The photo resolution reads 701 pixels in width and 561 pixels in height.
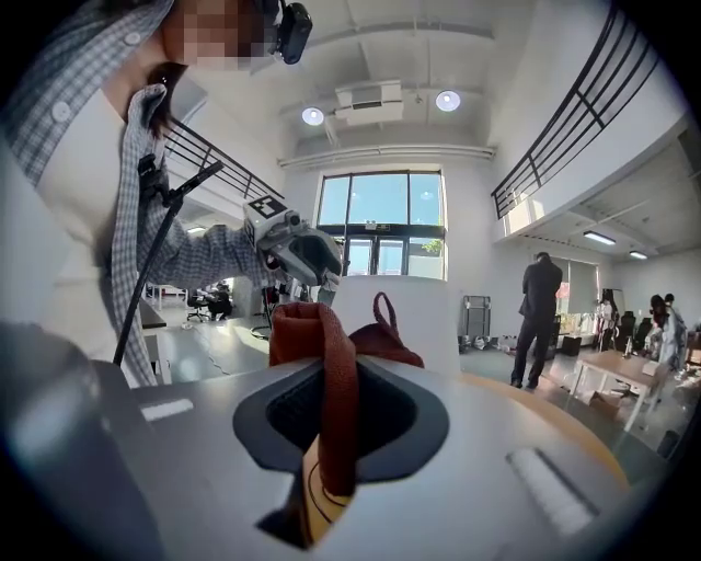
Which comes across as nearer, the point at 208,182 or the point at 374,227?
the point at 208,182

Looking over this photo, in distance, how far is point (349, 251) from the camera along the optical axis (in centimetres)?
415.5

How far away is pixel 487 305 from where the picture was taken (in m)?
2.80

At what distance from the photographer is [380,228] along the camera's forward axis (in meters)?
3.95

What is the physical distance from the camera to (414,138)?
3282mm

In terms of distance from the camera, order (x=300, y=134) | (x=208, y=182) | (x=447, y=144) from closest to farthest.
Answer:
(x=208, y=182), (x=447, y=144), (x=300, y=134)

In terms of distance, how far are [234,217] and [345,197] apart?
280.5 centimetres

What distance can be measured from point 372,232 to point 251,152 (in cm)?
369.8

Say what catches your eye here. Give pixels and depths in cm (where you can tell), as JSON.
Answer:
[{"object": "cloth", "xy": [328, 362], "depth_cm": 8.9}, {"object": "shade", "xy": [411, 308]}]

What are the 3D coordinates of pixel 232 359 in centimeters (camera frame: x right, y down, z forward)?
(-142.3, 103.1, 164.9)

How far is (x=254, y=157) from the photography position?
10.807 ft

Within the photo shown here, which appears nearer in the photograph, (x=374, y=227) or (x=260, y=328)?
(x=260, y=328)

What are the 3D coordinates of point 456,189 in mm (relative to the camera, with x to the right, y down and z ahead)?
(2504, -2030, 3206)

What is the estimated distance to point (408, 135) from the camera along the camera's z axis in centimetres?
332.7

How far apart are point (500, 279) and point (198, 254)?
14.217ft

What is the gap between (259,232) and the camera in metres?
0.24

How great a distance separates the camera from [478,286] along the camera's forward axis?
294.9 cm

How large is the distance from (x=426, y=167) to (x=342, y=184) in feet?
7.56
